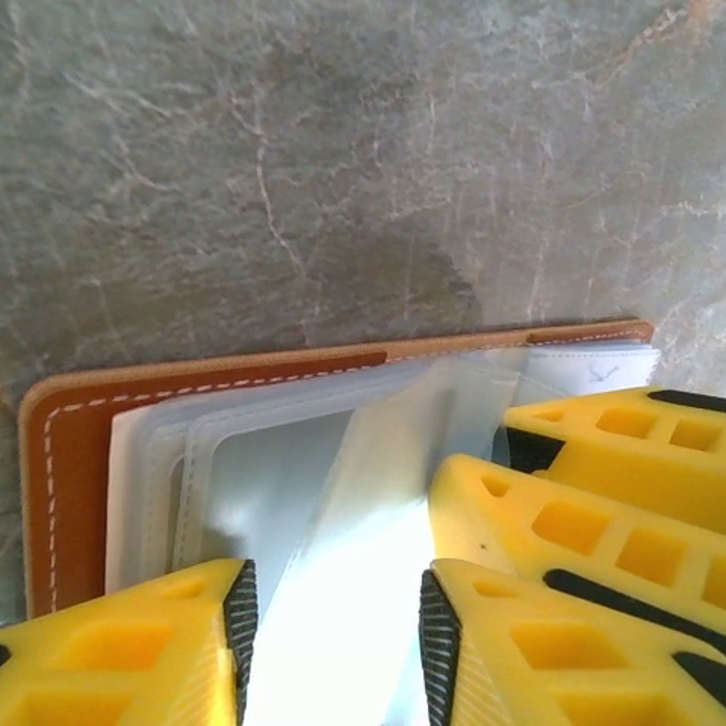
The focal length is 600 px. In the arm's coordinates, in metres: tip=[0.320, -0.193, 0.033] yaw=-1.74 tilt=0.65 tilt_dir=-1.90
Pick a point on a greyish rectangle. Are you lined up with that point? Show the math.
Greyish rectangle: pixel (269, 492)
Where the gripper would land if lowered vertically: (282, 523)
Error right in the image ≈ -0.001 m
Error up in the image ≈ 0.008 m
Image right, in the arm's axes = (cos(yaw), sin(yaw)) = (cos(-1.74), sin(-1.74)) = (-0.168, -0.986)
Image up, in the arm's axes = (-sin(yaw), cos(yaw)) = (0.986, -0.168)
Move = error right × image right + error up × image up = -0.001 × (-0.168, -0.986) + 0.008 × (0.986, -0.168) = (0.008, 0.000) m
New position = tip + move = (0.320, -0.193) + (0.008, 0.000) = (0.328, -0.193) m
Length of the move = √(0.008² + 0.000²) = 0.008 m
Lined up (within 0.02 m)? 0.008 < 0.02, so yes
